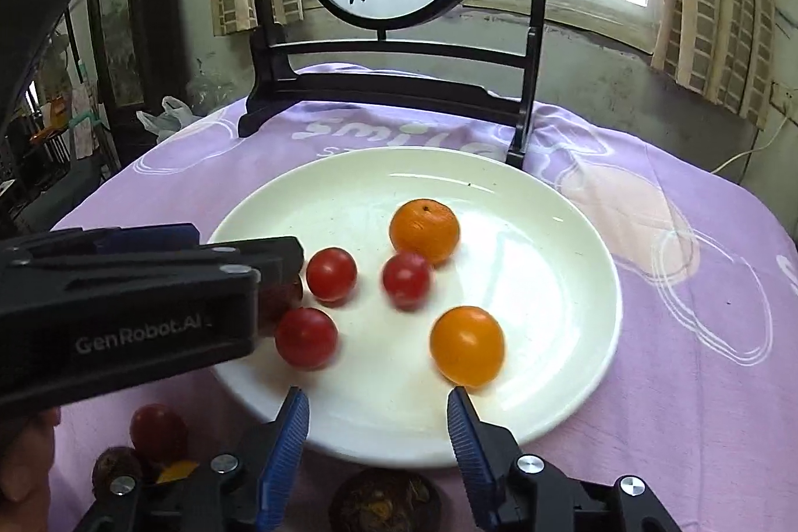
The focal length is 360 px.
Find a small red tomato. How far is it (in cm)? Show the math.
Pixel: (307, 335)
Edges: (278, 324), (334, 352)
Apparent size = sqrt((334 - 278)**2 + (352 - 324)**2) = 63 px
Real size ~ 3.0 cm
Depth = focal length * real size / apparent size = 360 * 3.0 / 63 = 17.1 cm
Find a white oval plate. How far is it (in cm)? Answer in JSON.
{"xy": [530, 259], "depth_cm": 22.8}
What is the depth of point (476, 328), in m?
0.157
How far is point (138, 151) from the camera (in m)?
1.318
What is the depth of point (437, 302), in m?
0.210
